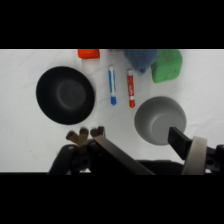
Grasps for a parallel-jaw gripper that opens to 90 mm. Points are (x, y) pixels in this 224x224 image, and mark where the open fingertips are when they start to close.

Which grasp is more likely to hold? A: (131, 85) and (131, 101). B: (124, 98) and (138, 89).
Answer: B

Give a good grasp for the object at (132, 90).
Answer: [[124, 90], [136, 89]]

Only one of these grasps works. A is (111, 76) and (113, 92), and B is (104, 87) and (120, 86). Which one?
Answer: B

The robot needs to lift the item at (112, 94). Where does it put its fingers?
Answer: [[106, 86], [118, 85]]

